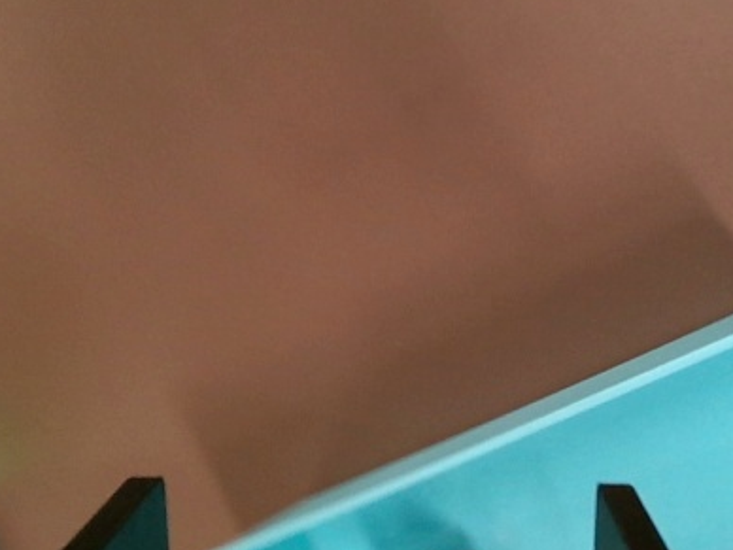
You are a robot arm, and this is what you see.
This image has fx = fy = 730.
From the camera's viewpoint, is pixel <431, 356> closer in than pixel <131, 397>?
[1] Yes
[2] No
[1]

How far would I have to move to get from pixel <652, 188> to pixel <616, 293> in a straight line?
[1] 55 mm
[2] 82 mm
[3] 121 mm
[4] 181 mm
[1]

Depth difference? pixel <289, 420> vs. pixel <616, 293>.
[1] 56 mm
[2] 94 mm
[2]

